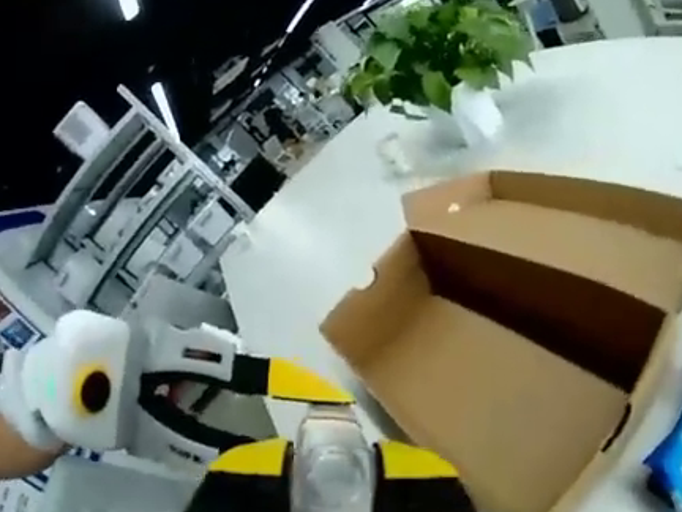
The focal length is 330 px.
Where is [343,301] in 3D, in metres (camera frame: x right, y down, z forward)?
(0.003, 0.049, 0.361)

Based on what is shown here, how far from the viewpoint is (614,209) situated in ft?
0.839

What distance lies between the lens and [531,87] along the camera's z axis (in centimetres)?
62.9

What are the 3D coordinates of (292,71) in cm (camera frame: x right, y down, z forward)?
(-91.2, -363.9, 578.8)

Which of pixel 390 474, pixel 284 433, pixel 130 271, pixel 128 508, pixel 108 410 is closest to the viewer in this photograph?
pixel 390 474

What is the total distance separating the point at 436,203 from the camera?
15.43 inches

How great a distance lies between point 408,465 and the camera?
8.1 cm

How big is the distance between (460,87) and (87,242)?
370.2 cm

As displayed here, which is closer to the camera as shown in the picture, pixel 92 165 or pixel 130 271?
pixel 92 165

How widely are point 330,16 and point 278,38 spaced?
3.618 ft

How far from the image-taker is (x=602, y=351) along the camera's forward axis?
19.4cm

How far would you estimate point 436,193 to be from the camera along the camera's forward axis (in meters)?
0.392

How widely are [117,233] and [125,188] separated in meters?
0.584

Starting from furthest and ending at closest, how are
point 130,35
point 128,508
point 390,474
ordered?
point 130,35 → point 128,508 → point 390,474

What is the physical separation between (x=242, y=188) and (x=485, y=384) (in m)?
2.645

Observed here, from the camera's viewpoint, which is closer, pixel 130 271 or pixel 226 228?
pixel 226 228

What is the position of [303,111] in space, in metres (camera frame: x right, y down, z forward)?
(-0.673, -2.716, 5.796)

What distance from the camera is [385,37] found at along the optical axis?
0.475 meters

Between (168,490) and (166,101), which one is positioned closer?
(168,490)

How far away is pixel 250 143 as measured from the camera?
595.4 centimetres

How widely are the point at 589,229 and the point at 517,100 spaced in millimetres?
515

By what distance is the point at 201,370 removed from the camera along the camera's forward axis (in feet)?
0.561

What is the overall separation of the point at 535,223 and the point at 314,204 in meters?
0.790
